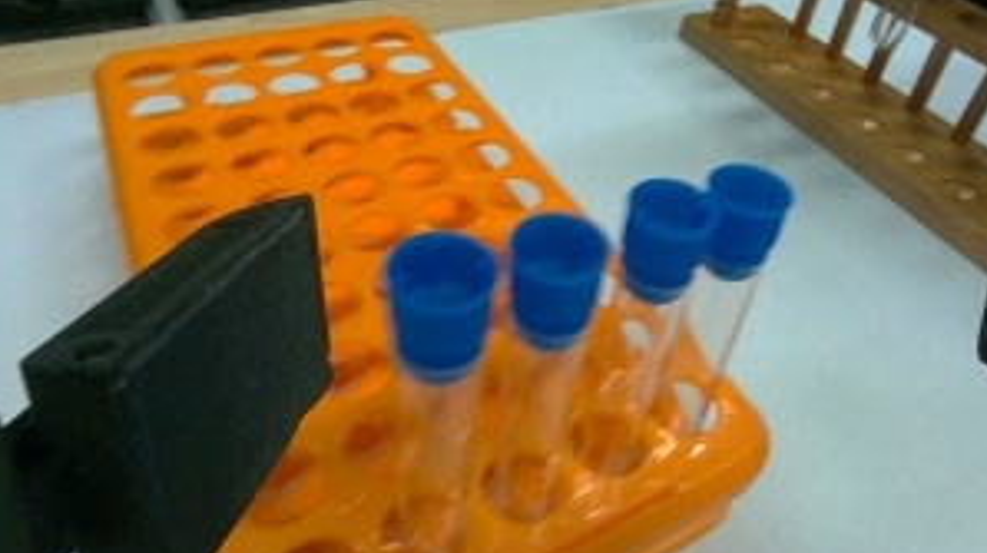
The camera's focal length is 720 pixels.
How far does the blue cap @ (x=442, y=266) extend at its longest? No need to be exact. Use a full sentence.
Physically, the blue cap @ (x=442, y=266) is about 1 in in length.
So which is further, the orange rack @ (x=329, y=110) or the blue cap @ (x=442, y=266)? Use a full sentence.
Comparing the blue cap @ (x=442, y=266) and the orange rack @ (x=329, y=110), the more distant object is the orange rack.
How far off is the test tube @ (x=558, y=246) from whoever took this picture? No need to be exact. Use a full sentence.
In camera coordinates, the test tube @ (x=558, y=246) has a depth of 5 in.
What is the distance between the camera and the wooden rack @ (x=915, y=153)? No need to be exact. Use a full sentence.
The scene depth at the wooden rack @ (x=915, y=153) is 14 in.
